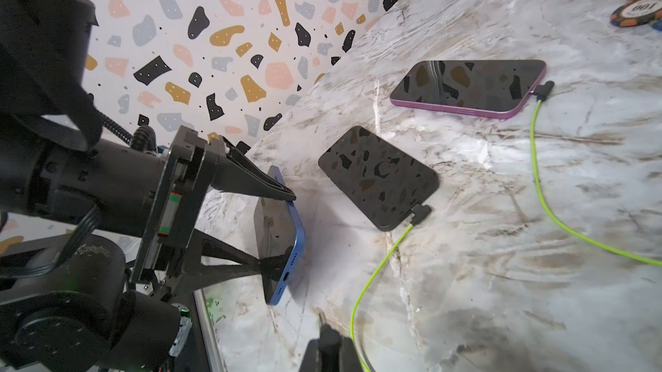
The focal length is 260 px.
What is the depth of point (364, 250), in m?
0.231
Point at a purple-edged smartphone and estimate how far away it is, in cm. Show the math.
Position in the image: (489, 87)
Endpoints: (394, 89), (533, 89)
Span in the image = 533 - 394 = 139 px
Actual span ~ 14.6 cm
Depth = focal length * actual span / span in the image = 260 * 14.6 / 139 = 27.3 cm
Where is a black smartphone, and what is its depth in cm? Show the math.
Position in the image: (383, 178)
Endpoints: (351, 199), (401, 150)
Span in the image = sqrt((401 - 351)**2 + (199 - 150)**2) = 70 px
Actual span ~ 7.0 cm
Depth = focal length * actual span / span in the image = 260 * 7.0 / 70 = 26.0 cm
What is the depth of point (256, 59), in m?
0.506
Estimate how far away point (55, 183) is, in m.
0.144
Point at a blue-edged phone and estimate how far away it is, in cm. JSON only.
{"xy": [279, 247], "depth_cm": 22.2}
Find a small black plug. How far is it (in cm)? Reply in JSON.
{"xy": [542, 90], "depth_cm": 22.6}
